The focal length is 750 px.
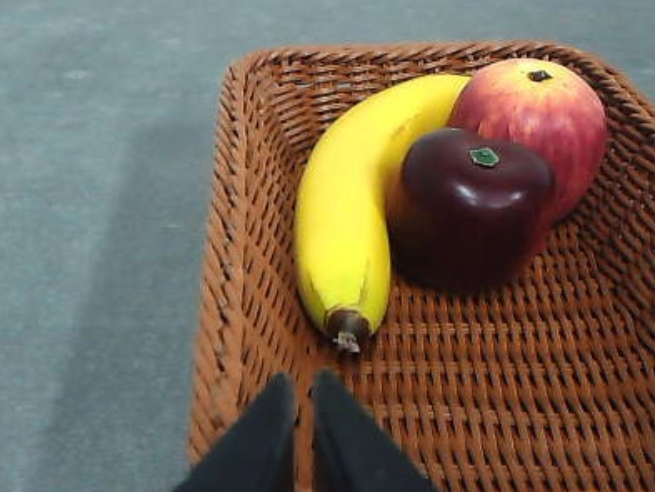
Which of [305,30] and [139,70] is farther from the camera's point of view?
[305,30]

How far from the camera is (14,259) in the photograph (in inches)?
13.48

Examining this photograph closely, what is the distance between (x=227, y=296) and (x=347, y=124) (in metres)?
0.141

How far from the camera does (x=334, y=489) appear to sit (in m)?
0.095

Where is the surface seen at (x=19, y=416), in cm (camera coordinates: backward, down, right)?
(-26.8, 6.0, -10.9)

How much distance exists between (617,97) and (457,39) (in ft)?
0.840

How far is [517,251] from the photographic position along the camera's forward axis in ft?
0.929

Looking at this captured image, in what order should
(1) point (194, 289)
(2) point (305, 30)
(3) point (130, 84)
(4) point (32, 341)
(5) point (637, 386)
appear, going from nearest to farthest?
(5) point (637, 386) < (4) point (32, 341) < (1) point (194, 289) < (3) point (130, 84) < (2) point (305, 30)

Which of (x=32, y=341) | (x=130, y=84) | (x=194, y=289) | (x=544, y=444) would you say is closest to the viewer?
(x=544, y=444)

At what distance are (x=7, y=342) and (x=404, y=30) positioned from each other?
0.413 m

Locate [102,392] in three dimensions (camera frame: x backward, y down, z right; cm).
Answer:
(-27.8, 5.4, -8.2)

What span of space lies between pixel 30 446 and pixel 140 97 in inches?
11.10

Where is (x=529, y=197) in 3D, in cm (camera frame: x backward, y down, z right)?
(-27.7, -1.8, 7.3)

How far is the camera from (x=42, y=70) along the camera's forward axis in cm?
52.1

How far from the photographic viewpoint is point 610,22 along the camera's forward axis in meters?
0.624

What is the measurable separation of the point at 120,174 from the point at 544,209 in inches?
9.01

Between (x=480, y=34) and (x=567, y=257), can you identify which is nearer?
(x=567, y=257)

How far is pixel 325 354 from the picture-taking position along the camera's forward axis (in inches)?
10.99

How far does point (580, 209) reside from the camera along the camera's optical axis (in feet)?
1.161

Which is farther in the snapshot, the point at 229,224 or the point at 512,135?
the point at 512,135

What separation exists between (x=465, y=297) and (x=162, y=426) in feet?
0.425

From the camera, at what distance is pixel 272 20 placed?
2.030 ft

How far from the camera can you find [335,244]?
0.271m
